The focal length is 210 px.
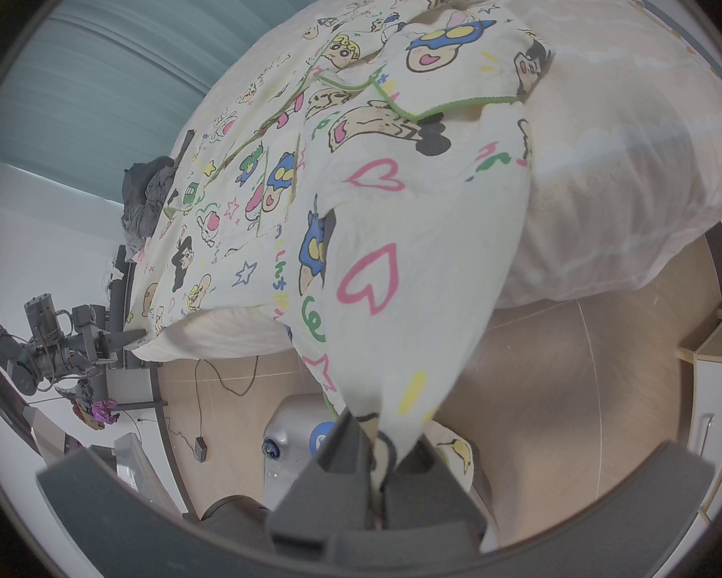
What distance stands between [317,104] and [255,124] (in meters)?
0.137

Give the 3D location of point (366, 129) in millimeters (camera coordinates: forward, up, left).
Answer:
(95, 84, -2)

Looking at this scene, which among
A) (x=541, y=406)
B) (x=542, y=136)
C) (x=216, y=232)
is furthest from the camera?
(x=541, y=406)

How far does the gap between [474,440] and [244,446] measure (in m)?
0.990

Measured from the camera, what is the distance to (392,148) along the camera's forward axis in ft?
0.351

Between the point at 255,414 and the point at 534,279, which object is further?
the point at 255,414

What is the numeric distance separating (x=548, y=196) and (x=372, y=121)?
99 millimetres

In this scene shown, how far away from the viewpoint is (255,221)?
0.635 ft

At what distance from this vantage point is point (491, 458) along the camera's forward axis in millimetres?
357

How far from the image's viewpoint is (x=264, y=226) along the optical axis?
0.605 ft

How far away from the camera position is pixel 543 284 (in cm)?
11.5

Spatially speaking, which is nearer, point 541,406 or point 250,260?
point 250,260

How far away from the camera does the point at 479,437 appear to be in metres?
0.386

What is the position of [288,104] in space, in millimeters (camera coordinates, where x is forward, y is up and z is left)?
(166, 189, 76)

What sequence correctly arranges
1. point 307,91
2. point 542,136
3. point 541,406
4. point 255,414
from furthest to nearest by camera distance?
point 255,414 > point 541,406 > point 307,91 > point 542,136

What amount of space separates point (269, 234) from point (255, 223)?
0.111ft

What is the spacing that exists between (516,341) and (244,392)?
1020mm

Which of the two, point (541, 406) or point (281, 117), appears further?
point (541, 406)

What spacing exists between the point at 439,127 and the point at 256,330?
0.815 ft

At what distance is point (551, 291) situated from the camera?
0.399 ft

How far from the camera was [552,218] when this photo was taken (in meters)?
0.083

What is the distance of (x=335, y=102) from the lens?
12.5cm

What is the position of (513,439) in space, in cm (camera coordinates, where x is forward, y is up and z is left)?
(34.8, -34.5, -34.2)
